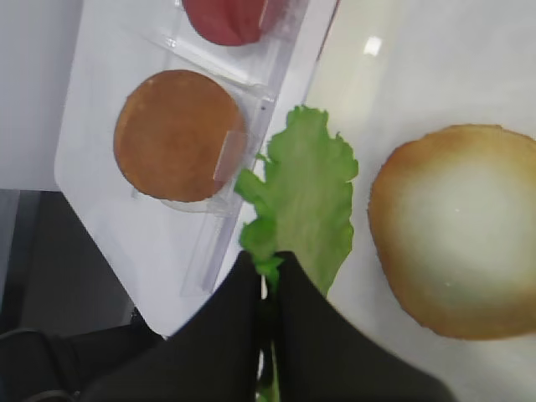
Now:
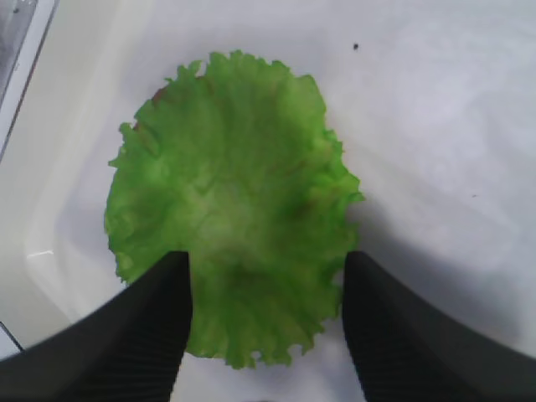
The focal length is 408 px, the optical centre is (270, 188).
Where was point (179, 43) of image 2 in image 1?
[405, 111]
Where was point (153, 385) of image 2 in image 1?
on the gripper
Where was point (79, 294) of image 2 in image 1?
hidden
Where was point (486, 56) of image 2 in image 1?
out of view
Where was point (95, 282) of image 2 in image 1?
hidden
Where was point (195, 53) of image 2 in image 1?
[421, 117]
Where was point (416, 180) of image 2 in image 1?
out of view
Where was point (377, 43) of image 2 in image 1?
out of view
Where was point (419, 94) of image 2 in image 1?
out of view
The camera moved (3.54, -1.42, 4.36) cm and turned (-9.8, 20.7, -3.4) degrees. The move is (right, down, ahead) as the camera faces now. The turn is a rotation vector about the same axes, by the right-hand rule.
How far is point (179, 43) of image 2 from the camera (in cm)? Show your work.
Match in image 1: (405, 111)
Lens distortion: small
With the camera's turn undone = (405, 111) rotated by (9.8, -20.7, 3.4) degrees = (262, 45)
Parallax in x = 262 - 179 = 83 px
Pixels from centre = 262 - 270 = -8 px
Depth = (focal length * move right - pixels from centre * move ahead) / parallax = (408 * 3.54 - (-8) * 4.36) / 83 = (1444.32 - (-34.88)) / 83 = 1479.2 / 83 = 17.8 cm
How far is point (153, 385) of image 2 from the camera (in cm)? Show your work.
Match in image 1: it moves with the camera, so can't triangulate
Depth ≈ 8.8 cm
